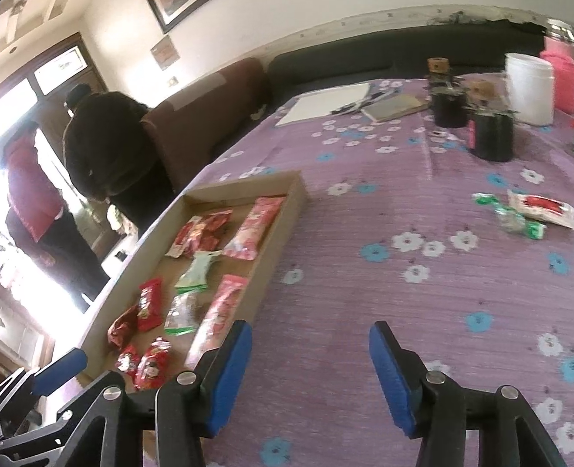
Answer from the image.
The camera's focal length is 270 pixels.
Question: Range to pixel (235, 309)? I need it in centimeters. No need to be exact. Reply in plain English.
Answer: In camera coordinates, pixel (235, 309) has a depth of 18 centimetres.

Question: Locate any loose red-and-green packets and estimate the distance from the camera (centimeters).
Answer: (528, 213), 16 centimetres

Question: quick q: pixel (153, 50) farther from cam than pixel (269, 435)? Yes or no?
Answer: Yes

